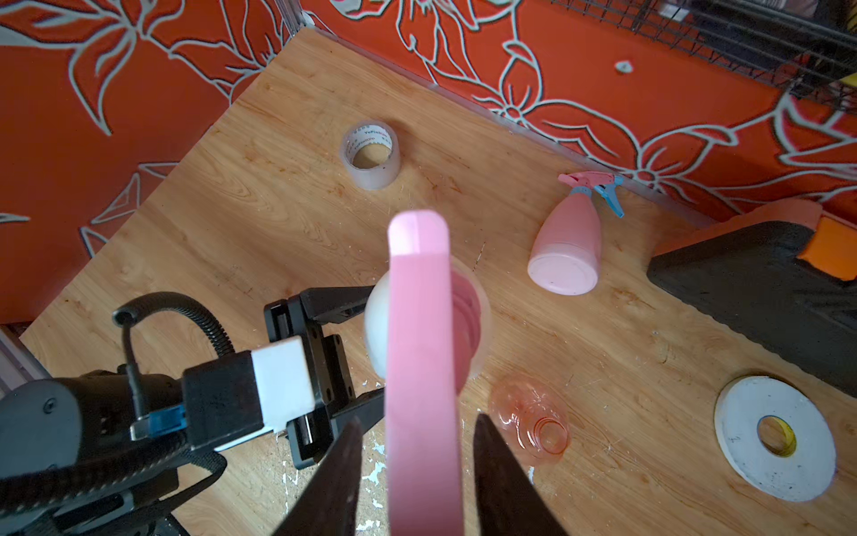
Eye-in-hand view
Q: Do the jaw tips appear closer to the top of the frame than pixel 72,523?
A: Yes.
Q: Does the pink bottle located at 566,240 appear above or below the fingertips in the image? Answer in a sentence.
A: In the image, the pink bottle located at 566,240 is above the fingertips.
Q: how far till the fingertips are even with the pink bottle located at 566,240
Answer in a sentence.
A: The axial distance from the jaws to the pink bottle located at 566,240 is 27.2 cm.
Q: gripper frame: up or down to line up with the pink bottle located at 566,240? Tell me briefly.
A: It's down.
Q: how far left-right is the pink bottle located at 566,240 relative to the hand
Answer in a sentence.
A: Measured sideways from the fingers, the position of the pink bottle located at 566,240 is 17.4 cm to the right.
